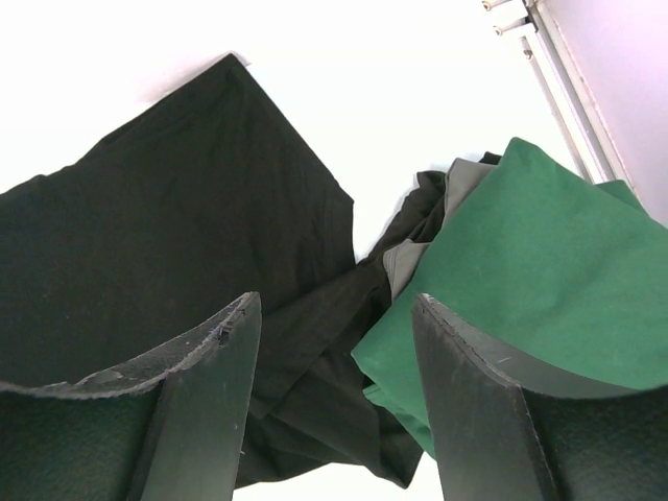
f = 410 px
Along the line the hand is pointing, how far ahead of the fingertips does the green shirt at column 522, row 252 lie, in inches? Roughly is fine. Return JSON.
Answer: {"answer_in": 4}
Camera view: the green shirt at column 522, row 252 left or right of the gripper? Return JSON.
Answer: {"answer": "right"}
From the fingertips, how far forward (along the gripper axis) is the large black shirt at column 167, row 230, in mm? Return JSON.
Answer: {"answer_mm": 187}
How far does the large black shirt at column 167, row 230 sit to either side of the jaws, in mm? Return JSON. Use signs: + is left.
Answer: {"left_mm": 166}
